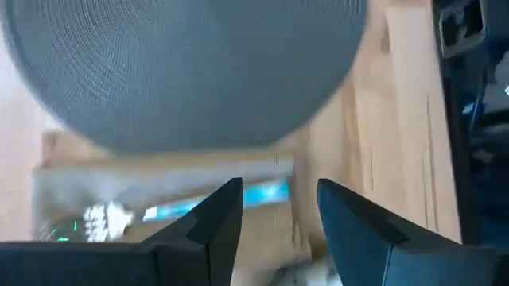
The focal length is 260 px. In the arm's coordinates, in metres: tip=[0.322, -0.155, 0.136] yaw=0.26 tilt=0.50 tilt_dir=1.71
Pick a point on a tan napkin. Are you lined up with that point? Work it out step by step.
Tan napkin: at (159, 198)
Spot straight below the gripper: (259, 186)
Offset right in the image ≈ -0.092 m
Offset up in the image ≈ -0.010 m
Image right, in the arm's axes = (cos(yaw), sin(yaw)) = (cos(0.26), sin(0.26)) = (0.966, 0.257)
Image up, in the arm's axes = (-sin(yaw), cos(yaw)) = (-0.257, 0.966)
Move = offset right * image right + offset up * image up = -0.092 * (0.966, 0.257) + (-0.010) * (-0.257, 0.966) = (-0.086, -0.033) m
Target = tip + move = (0.322, -0.155) + (-0.086, -0.033) = (0.236, -0.188) m
Length of the move = sqrt((-0.086)^2 + (-0.033)^2) = 0.092 m
Lined up (within 0.02 m)? 0.092 >= 0.02, so no
